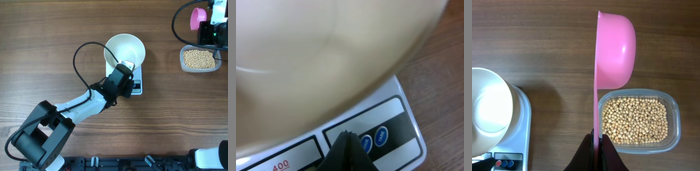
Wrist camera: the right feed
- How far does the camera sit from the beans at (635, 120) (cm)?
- approx. 31.1 cm
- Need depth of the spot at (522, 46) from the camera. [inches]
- approx. 16.9 in
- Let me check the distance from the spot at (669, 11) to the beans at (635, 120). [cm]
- approx. 31.5 cm
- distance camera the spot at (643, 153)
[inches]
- approx. 11.1 in
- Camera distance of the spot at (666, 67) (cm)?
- approx. 37.5 cm
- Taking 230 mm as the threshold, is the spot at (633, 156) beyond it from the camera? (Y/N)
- Y
